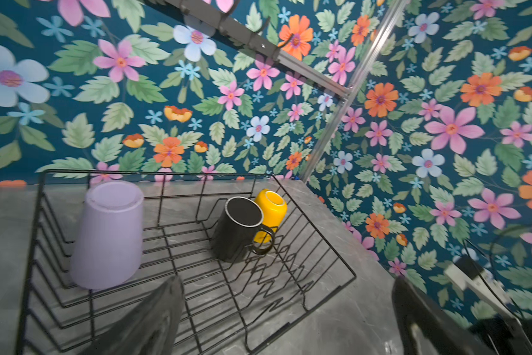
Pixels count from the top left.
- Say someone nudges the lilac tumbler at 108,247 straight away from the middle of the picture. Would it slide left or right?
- left
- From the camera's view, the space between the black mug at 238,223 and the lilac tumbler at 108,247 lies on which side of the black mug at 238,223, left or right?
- left
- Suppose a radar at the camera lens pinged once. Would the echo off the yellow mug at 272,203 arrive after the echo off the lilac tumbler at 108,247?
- yes
